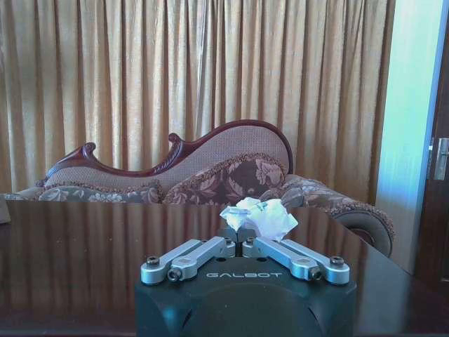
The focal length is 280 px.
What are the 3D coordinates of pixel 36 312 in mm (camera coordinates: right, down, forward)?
(-190, 146, 279)

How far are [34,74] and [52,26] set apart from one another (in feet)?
1.34

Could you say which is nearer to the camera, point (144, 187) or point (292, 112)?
point (144, 187)

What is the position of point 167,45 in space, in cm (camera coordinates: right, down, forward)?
(-44.4, -102.3, 223.7)

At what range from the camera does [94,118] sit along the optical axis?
7.463 ft

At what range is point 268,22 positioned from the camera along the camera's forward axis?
2.28m

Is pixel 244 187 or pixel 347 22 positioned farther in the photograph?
pixel 347 22

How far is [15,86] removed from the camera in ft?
7.26

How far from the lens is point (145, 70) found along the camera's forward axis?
7.399 feet

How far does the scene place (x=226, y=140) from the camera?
5.913 ft

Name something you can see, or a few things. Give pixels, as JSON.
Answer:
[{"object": "crumpled white scrap", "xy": [259, 218]}]

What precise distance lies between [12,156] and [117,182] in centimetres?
121.2

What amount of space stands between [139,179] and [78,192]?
0.35 metres

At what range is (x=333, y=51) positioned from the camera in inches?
91.60

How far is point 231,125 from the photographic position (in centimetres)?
184.0

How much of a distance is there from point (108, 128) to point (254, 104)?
4.123ft

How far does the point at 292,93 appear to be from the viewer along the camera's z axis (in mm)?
2345

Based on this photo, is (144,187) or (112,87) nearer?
(144,187)
